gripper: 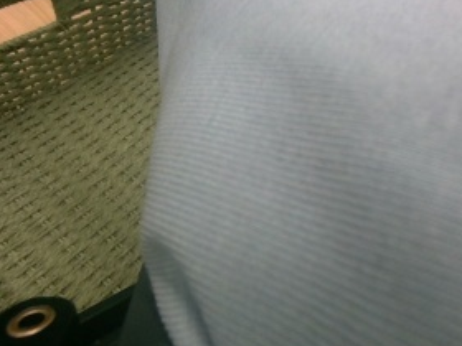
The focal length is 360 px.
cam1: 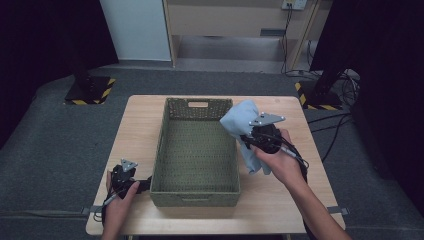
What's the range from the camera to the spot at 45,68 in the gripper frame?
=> 13.4 inches
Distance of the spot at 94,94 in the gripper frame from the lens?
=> 14.4 inches
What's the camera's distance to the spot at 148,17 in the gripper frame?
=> 15.4 inches
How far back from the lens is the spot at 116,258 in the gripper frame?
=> 11.0 inches
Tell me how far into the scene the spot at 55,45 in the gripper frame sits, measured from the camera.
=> 13.1 inches
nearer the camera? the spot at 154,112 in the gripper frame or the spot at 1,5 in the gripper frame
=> The spot at 1,5 in the gripper frame
